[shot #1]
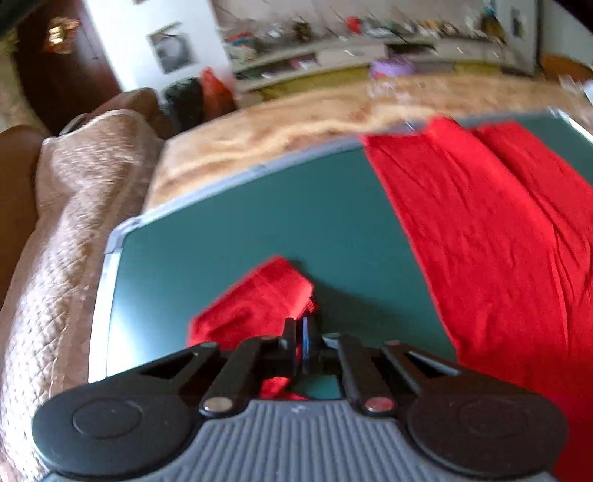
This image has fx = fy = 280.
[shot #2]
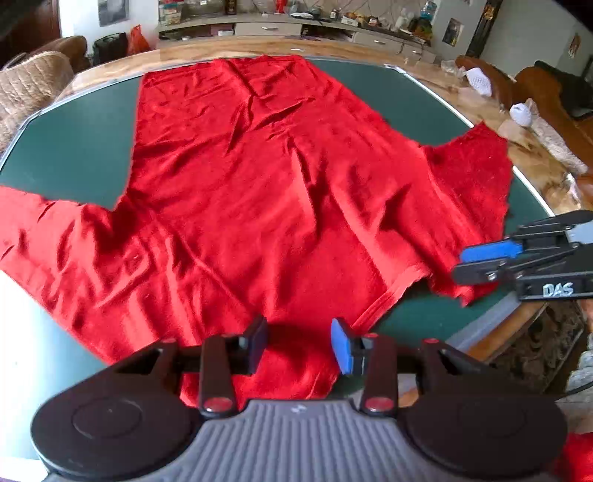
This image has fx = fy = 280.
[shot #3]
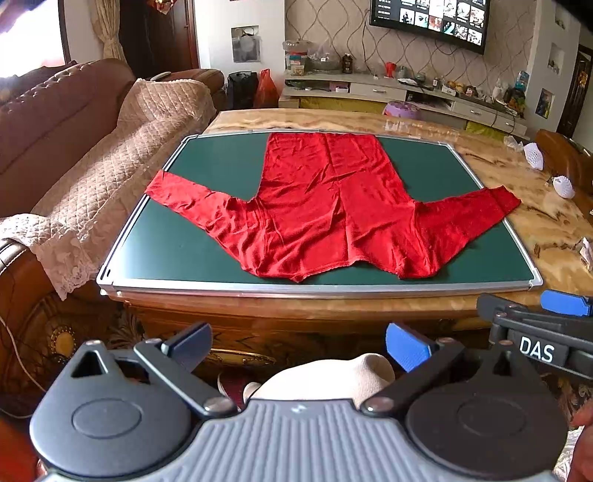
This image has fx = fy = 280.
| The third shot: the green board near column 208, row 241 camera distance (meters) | 0.49 |
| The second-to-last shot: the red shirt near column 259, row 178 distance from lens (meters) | 0.24 |
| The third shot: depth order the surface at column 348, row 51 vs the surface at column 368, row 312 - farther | surface at column 348, row 51 |
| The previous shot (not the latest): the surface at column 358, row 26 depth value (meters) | 1.58 |
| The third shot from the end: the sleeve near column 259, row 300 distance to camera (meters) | 0.20 |
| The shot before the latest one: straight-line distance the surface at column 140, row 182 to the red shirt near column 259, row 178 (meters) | 0.11 |
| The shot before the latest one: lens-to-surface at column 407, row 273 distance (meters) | 0.19 |
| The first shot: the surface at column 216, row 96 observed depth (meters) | 1.51 |
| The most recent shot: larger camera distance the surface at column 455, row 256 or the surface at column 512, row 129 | surface at column 512, row 129 |
